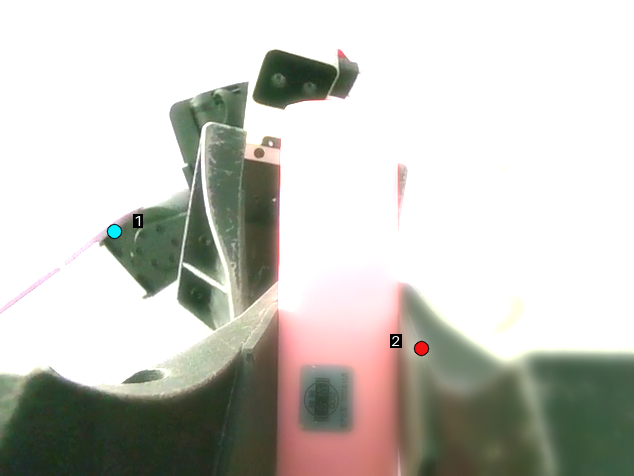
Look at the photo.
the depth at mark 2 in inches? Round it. 3in
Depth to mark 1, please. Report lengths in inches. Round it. 14in
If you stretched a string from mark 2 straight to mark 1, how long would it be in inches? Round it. 12in
